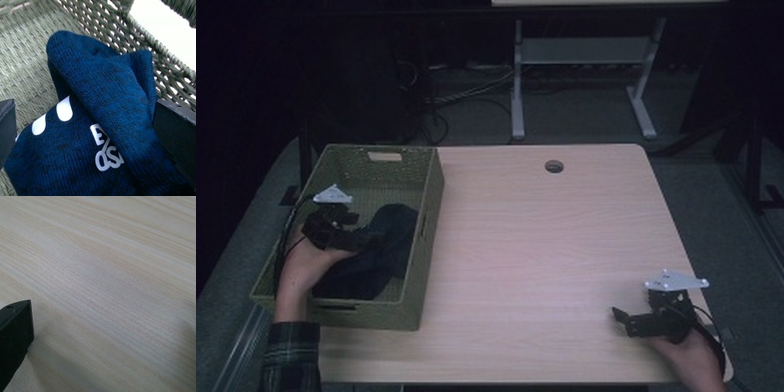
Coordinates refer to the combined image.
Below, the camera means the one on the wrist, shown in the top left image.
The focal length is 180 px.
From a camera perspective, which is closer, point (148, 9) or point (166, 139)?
point (166, 139)

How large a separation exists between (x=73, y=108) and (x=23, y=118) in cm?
8.0

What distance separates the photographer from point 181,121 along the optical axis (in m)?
0.083

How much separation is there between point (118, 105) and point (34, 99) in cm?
11.4

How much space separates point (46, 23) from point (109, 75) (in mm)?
170

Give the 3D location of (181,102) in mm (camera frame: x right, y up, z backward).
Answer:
(79, -4, -186)

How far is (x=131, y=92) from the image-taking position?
0.110 metres

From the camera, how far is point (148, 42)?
0.577ft

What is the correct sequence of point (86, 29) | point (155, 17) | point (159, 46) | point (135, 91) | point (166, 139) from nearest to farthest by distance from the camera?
1. point (166, 139)
2. point (135, 91)
3. point (159, 46)
4. point (86, 29)
5. point (155, 17)

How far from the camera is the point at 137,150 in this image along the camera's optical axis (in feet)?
0.299

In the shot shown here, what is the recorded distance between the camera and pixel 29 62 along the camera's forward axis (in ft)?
0.704

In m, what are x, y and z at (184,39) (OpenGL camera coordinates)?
(0.123, 0.085, -0.280)

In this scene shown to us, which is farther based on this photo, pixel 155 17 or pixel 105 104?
pixel 155 17

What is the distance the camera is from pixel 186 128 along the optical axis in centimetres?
8.0

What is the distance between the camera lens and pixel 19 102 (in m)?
0.190

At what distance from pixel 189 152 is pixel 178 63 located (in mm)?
103

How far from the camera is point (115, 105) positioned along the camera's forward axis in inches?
4.75
